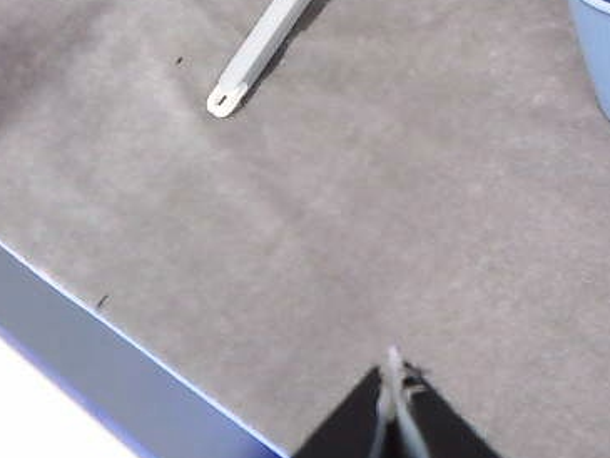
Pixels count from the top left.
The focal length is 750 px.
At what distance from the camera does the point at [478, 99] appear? Somewhere near 39.6 centimeters.
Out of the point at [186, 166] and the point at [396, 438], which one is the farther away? The more distant is the point at [186, 166].
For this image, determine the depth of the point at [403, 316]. Roughly 36.4 centimeters from the viewpoint.
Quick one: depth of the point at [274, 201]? Its depth is about 41.8 centimeters.
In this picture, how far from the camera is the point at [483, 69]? About 40.2 centimeters from the camera.
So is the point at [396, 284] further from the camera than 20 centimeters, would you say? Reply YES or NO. YES.
